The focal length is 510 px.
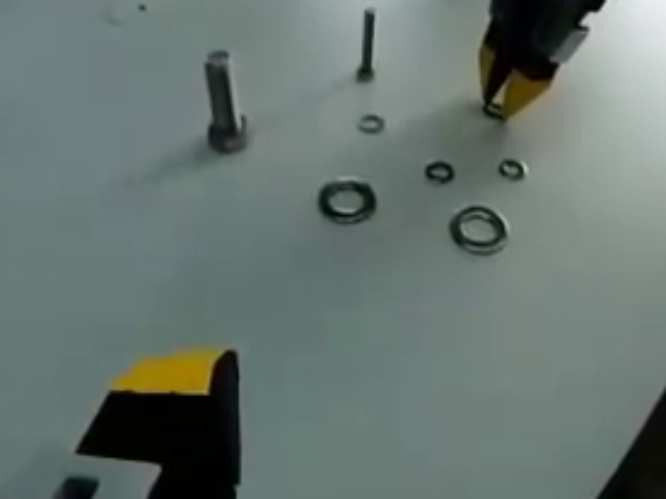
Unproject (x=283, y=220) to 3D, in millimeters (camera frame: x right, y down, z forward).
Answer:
(-29, -16, 304)

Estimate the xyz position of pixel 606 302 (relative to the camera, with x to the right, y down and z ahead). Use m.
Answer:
(0.149, 0.035, 0.256)

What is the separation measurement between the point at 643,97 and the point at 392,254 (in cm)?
29.3

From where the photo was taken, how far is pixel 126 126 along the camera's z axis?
363 mm

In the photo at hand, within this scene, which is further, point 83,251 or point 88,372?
point 83,251

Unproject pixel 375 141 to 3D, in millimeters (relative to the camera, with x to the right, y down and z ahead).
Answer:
(29, -75, 348)

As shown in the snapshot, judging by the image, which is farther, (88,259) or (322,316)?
(88,259)

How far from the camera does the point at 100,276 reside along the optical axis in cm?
27.9

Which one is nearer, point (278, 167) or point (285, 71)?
point (278, 167)

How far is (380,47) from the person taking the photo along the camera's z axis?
1.415 ft

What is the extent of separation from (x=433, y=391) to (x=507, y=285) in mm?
77

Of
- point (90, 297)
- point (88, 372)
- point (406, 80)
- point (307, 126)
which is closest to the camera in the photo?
point (88, 372)

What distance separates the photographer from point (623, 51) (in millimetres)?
433

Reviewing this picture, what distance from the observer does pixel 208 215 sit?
1.008 ft

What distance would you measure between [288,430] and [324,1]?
0.436 m

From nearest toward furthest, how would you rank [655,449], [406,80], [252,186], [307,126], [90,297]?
[655,449] → [90,297] → [252,186] → [307,126] → [406,80]

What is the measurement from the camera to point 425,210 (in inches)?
12.03

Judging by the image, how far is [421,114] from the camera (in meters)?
0.367

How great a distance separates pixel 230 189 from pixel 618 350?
9.71 inches

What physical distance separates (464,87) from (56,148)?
332mm

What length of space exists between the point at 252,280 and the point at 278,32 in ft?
0.910

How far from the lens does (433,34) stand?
446 millimetres

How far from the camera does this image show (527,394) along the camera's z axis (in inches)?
8.97
